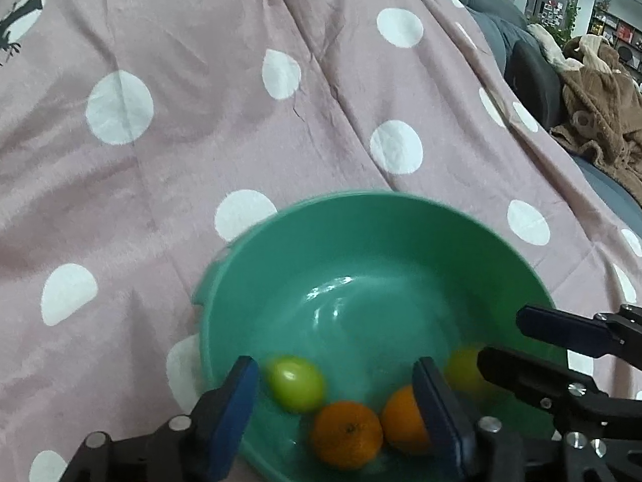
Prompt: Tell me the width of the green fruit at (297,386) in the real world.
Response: Around 0.032 m.

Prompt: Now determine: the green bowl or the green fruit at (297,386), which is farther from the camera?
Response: The green bowl.

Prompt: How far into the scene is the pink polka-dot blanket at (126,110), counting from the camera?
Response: Around 0.197 m.

